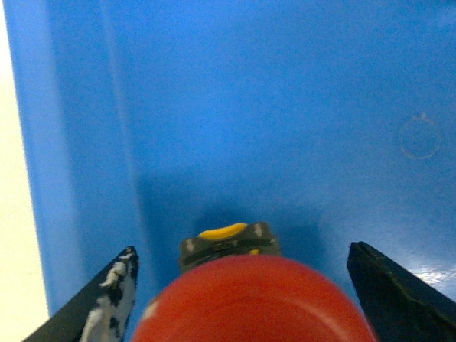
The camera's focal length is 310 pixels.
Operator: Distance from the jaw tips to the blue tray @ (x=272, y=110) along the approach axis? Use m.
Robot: Moving straight along its axis, the tool tip reaches the level of the blue tray @ (x=272, y=110) after 0.040 meters.
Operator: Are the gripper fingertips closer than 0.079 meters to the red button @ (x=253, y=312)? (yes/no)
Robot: yes
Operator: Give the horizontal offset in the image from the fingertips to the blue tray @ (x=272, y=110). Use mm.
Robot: Relative to the jaws, the side-to-side position of the blue tray @ (x=272, y=110) is 12 millimeters to the right.
